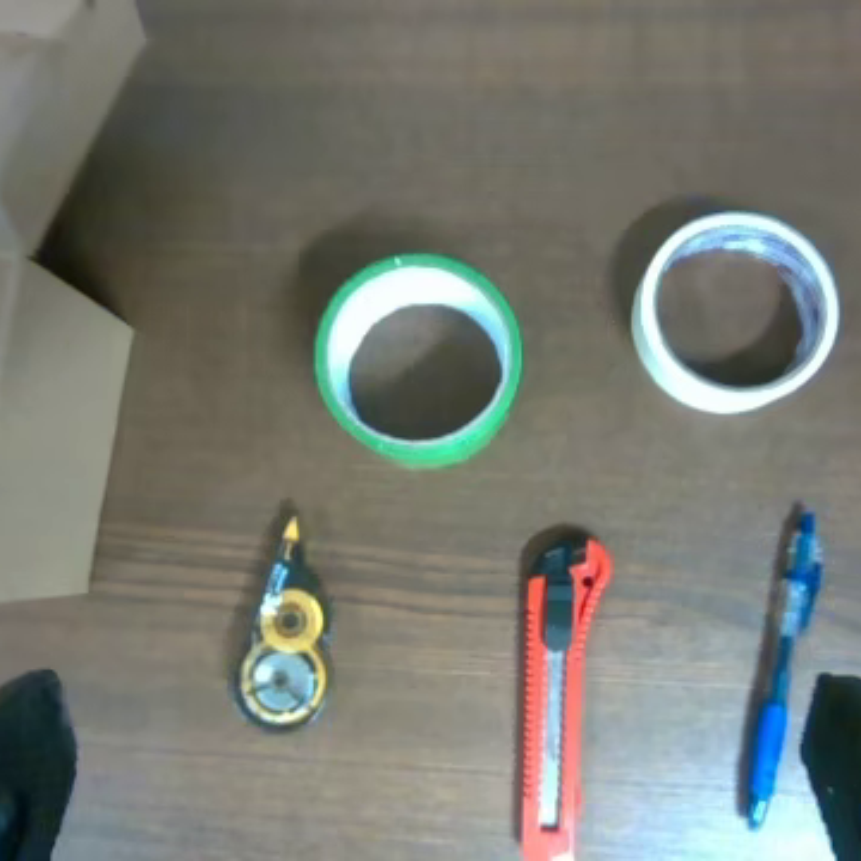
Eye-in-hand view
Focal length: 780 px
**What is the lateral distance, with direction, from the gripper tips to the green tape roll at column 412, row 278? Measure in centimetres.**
1.7 centimetres left

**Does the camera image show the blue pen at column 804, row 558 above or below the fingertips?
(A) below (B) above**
B

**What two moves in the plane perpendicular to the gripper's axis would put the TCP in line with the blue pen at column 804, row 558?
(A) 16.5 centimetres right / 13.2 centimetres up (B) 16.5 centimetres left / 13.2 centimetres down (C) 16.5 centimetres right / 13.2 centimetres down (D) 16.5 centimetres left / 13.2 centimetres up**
C

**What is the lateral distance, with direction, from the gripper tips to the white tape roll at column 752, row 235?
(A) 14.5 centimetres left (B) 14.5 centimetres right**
B

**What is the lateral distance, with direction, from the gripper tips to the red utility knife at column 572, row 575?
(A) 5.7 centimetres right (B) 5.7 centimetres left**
A

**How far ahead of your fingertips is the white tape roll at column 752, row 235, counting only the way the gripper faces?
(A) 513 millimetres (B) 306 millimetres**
B

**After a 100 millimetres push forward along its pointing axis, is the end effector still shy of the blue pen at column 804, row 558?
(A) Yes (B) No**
A

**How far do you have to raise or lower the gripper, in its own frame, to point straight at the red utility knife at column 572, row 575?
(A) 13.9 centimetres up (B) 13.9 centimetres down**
B

